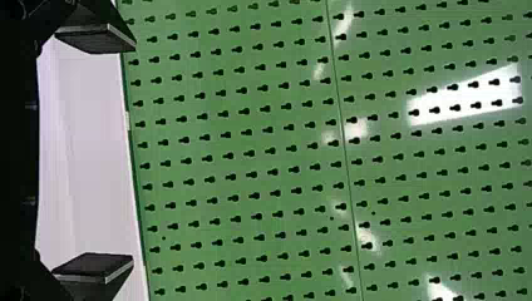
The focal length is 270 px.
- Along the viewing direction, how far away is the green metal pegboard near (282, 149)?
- 63.9 cm
